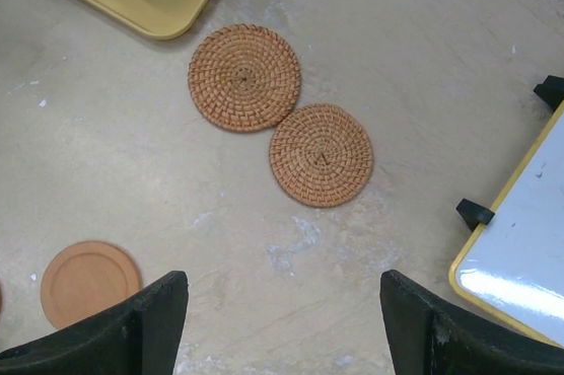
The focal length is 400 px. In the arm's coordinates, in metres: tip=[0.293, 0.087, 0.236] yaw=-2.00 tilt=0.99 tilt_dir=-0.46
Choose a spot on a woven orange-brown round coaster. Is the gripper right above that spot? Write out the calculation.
Woven orange-brown round coaster: at (244, 70)
Where the gripper would land: (276, 276)
Offset right in the picture ≈ -0.030 m
Offset up in the picture ≈ 0.197 m
Picture right, in the arm's axes = (cos(yaw), sin(yaw)) = (cos(-2.00), sin(-2.00)) = (-0.416, -0.909)
Picture up, in the arm's axes = (-sin(yaw), cos(yaw)) = (0.909, -0.416)
Move = offset right * picture right + offset up * picture up = -0.030 * (-0.416, -0.909) + 0.197 * (0.909, -0.416) = (0.192, -0.055) m
Goal = tip + move = (0.293, 0.087) + (0.192, -0.055) = (0.485, 0.032) m
Distance to move = sqrt(0.192^2 + (-0.055)^2) = 0.200 m
Lined up (within 0.02 m)? 0.200 >= 0.02, so no
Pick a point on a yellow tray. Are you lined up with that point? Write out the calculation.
Yellow tray: at (159, 12)
Where the gripper would land: (276, 276)
Offset right in the picture ≈ -0.112 m
Offset up in the picture ≈ 0.255 m
Picture right, in the arm's axes = (cos(yaw), sin(yaw)) = (cos(-2.00), sin(-2.00)) = (-0.416, -0.909)
Picture up, in the arm's axes = (-sin(yaw), cos(yaw)) = (0.909, -0.416)
Move = offset right * picture right + offset up * picture up = -0.112 * (-0.416, -0.909) + 0.255 * (0.909, -0.416) = (0.278, -0.004) m
Goal = tip + move = (0.293, 0.087) + (0.278, -0.004) = (0.571, 0.083) m
Distance to move = sqrt(0.278^2 + (-0.004)^2) = 0.278 m
Lined up (within 0.02 m)? 0.278 >= 0.02, so no
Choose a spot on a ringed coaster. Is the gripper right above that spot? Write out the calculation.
Ringed coaster: at (91, 276)
Where the gripper would land: (276, 276)
Offset right in the picture ≈ -0.169 m
Offset up in the picture ≈ 0.001 m
Picture right, in the arm's axes = (cos(yaw), sin(yaw)) = (cos(-2.00), sin(-2.00)) = (-0.416, -0.909)
Picture up, in the arm's axes = (-sin(yaw), cos(yaw)) = (0.909, -0.416)
Move = offset right * picture right + offset up * picture up = -0.169 * (-0.416, -0.909) + 0.001 * (0.909, -0.416) = (0.071, 0.153) m
Goal = tip + move = (0.293, 0.087) + (0.071, 0.153) = (0.364, 0.240) m
Distance to move = sqrt(0.071^2 + 0.153^2) = 0.169 m
Lined up (within 0.02 m)? 0.169 >= 0.02, so no
